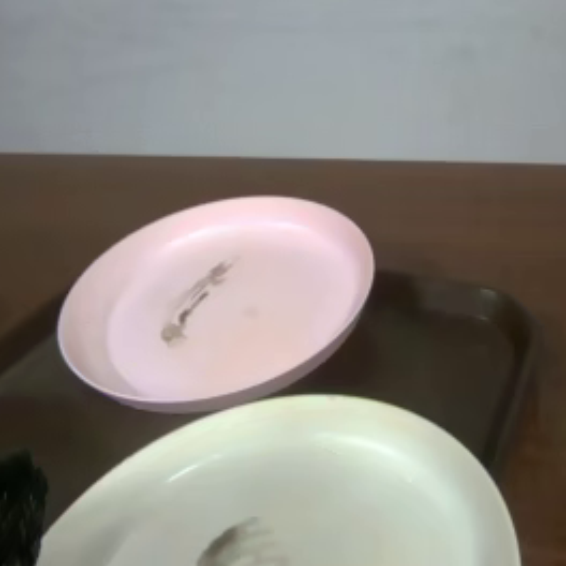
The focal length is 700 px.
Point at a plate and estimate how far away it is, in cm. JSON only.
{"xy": [307, 509], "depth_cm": 30.4}
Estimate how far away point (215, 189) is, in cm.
62.5
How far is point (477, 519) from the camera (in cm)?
27.8
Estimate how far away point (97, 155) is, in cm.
72.6
